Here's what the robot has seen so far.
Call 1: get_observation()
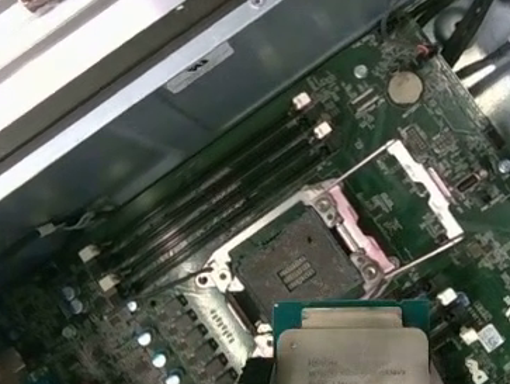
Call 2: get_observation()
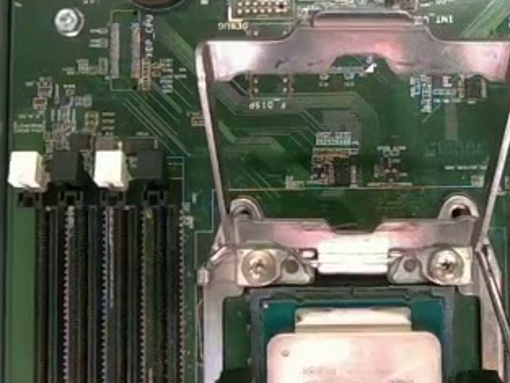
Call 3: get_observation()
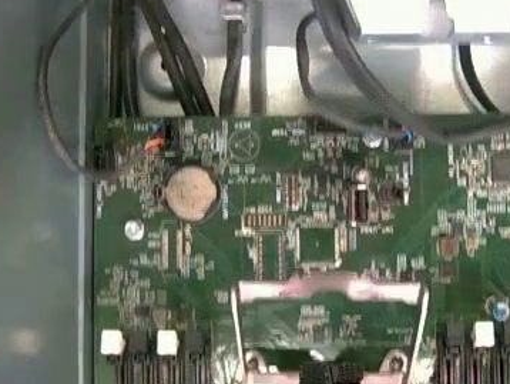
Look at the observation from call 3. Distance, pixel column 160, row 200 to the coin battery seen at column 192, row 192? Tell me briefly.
Just about 1.6 cm.

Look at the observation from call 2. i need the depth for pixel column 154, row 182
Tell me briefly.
About 16.1 cm.

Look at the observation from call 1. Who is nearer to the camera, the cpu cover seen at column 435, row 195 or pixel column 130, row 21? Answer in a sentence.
The closer one is the cpu cover seen at column 435, row 195.

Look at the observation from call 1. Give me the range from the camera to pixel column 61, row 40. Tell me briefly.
37.5 cm, roughly.

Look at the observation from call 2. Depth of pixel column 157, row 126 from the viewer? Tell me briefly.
Approximately 17.2 cm.

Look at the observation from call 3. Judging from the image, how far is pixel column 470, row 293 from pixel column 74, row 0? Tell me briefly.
Around 18.8 cm.

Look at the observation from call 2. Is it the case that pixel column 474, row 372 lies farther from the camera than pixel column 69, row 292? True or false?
False

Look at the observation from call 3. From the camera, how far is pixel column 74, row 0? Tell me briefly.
21.6 cm from the camera.

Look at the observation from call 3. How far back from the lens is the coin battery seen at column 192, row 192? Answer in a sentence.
It's roughly 22.0 cm from the lens.

